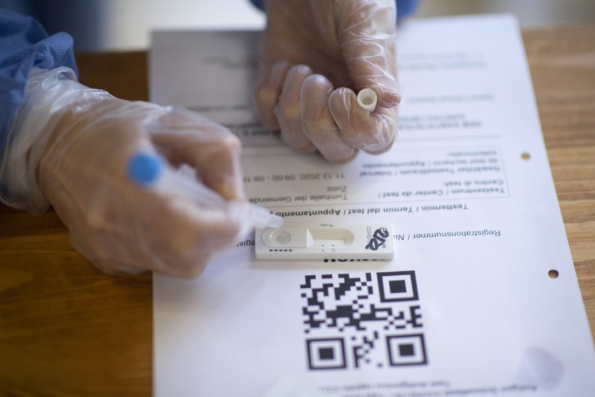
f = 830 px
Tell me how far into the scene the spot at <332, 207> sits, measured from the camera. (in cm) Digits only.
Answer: 43.8
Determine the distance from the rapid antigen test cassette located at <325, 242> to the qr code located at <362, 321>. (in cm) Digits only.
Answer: 4.5
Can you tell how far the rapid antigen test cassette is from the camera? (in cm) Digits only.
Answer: 42.3
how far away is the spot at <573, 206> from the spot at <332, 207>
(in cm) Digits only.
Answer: 12.7
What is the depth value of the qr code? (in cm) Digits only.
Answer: 40.5
